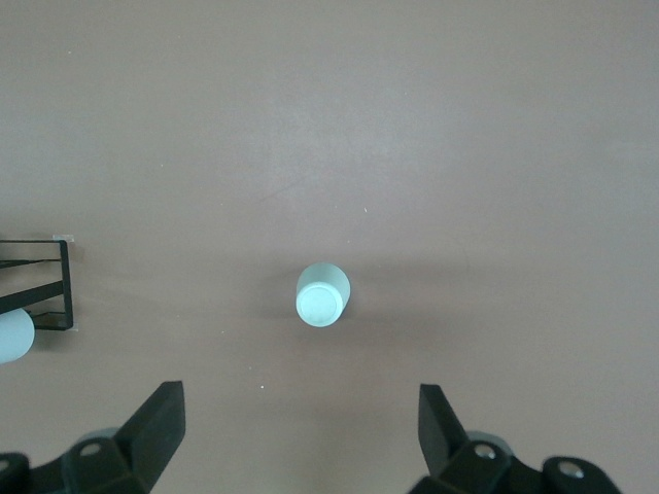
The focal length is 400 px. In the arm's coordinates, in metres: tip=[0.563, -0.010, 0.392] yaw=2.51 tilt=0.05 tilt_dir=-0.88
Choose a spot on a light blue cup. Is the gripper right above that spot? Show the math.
Light blue cup: pixel (323, 285)
Where the gripper would land: (335, 262)
Gap right in the image ≈ -0.012 m
Gap up in the image ≈ -0.016 m
Image right, in the arm's axes = (cos(yaw), sin(yaw)) = (cos(2.51), sin(2.51)) = (-0.807, 0.590)
Image up, in the arm's axes = (-sin(yaw), cos(yaw)) = (-0.590, -0.807)
Move = gap right · image right + gap up · image up = -0.012 · (-0.807, 0.590) + (-0.016) · (-0.590, -0.807) = (0.019, 0.006) m
Target = tip + move = (0.563, -0.010) + (0.019, 0.006) = (0.582, -0.004) m
Distance to move = √(0.019² + 0.006²) = 0.01992 m
Lined up (within 0.02 m)? 0.01992 < 0.02, so yes
